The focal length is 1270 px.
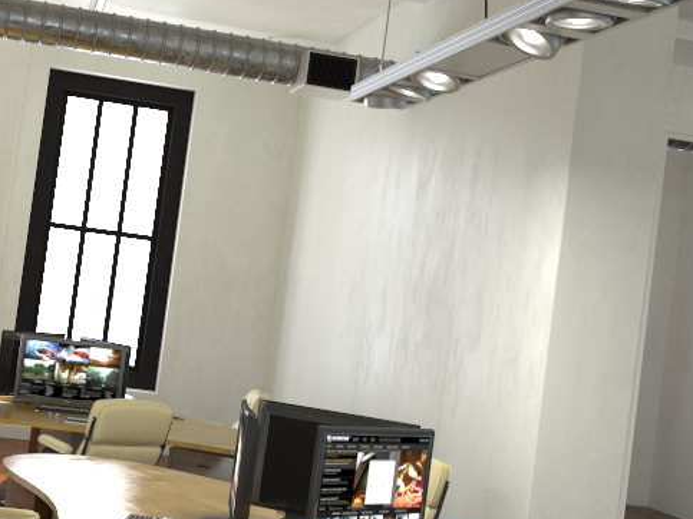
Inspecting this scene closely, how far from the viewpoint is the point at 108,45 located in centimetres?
938

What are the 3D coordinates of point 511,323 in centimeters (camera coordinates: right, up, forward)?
(98, -38, 777)

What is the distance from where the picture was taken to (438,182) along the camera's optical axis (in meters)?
9.35

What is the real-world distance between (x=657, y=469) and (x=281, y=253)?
5.05 meters

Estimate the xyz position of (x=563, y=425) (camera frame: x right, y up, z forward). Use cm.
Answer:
(120, -93, 727)

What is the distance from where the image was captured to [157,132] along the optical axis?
21647 millimetres

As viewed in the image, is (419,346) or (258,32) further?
(258,32)

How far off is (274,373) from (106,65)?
3.74m

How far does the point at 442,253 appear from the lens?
29.8ft

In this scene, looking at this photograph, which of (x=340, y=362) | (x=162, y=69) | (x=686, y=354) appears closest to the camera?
(x=340, y=362)

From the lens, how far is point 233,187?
45.2 feet

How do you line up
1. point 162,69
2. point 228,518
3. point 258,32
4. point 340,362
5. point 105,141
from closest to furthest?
point 228,518
point 340,362
point 258,32
point 162,69
point 105,141

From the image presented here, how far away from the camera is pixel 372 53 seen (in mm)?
11514

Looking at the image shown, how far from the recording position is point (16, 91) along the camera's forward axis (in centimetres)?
1292

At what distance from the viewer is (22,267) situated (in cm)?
1315

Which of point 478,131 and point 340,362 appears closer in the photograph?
point 478,131

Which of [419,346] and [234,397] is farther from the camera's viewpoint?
[234,397]

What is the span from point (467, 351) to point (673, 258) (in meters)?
7.48

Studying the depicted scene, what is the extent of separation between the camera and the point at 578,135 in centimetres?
731

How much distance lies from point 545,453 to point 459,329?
1.50 meters

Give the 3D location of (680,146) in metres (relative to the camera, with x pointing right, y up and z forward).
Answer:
(2.72, 0.92, 10.74)

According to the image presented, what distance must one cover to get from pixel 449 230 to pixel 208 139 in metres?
5.32

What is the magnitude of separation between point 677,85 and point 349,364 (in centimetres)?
432
